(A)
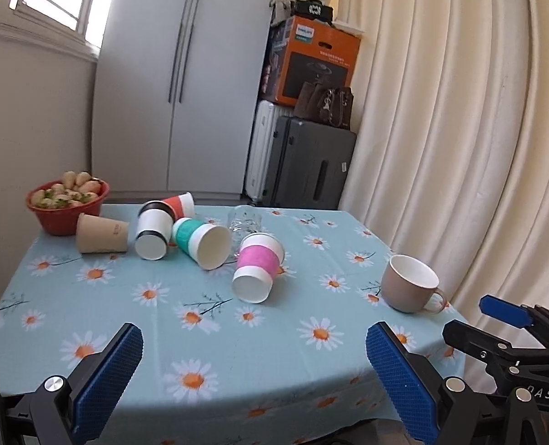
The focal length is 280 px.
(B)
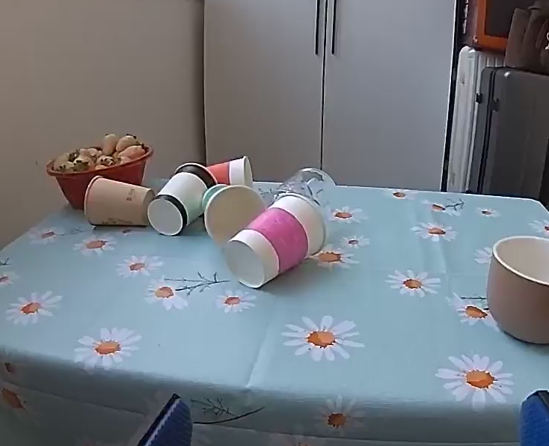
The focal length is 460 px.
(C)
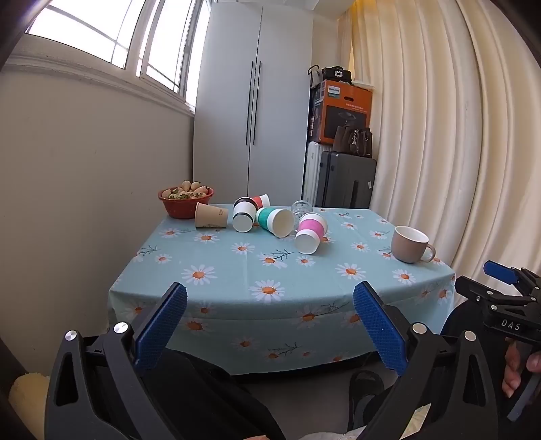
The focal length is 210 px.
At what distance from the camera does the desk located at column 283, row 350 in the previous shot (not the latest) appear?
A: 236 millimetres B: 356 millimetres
B
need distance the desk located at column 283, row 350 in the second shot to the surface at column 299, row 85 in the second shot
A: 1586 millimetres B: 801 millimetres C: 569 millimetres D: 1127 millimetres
A
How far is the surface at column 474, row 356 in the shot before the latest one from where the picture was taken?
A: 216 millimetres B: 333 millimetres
B
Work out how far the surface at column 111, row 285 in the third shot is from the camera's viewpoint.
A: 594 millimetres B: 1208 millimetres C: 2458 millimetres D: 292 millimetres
A
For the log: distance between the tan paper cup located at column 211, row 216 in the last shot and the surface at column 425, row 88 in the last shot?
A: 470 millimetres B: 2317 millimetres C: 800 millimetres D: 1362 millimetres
D
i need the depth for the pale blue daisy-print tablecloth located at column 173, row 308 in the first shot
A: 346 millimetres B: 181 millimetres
A
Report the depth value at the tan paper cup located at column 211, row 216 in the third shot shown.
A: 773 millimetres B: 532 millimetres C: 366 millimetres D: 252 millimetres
B
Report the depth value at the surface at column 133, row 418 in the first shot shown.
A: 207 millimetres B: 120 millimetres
A
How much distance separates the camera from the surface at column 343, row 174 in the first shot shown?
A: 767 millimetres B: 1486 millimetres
B
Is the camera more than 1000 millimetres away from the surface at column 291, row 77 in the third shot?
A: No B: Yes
B
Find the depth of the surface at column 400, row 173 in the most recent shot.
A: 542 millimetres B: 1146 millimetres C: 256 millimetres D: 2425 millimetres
B
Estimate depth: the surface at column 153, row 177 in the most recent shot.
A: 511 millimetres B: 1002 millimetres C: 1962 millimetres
B
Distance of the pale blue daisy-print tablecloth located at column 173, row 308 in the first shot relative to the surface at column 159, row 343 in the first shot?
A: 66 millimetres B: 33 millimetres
A
